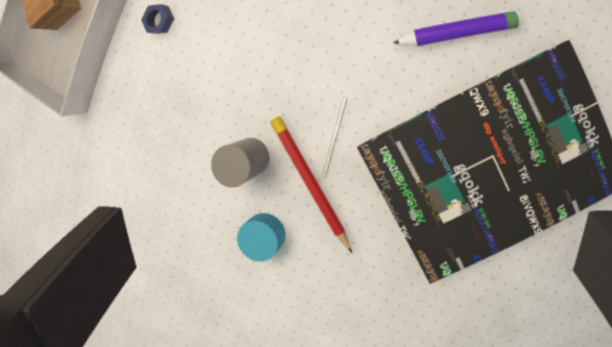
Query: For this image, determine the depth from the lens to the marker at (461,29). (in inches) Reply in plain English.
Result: Relative to the camera, the marker at (461,29) sits at a depth of 12.0 inches.
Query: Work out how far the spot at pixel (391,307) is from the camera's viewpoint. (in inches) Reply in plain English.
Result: Measured from the camera, the spot at pixel (391,307) is 14.9 inches away.
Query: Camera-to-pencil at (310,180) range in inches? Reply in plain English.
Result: From the look of it, the pencil at (310,180) is 14.3 inches from the camera.
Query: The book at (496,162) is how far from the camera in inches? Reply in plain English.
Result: Measured from the camera, the book at (496,162) is 12.6 inches away.
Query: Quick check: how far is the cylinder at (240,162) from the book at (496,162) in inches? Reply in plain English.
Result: Straight-line distance, the cylinder at (240,162) to the book at (496,162): 7.9 inches.
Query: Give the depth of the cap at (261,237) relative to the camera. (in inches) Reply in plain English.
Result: In camera coordinates, the cap at (261,237) has a depth of 14.5 inches.
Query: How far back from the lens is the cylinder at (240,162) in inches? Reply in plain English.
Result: The cylinder at (240,162) has a depth from the camera of 13.2 inches.
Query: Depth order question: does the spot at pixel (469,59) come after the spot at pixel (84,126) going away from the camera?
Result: No.
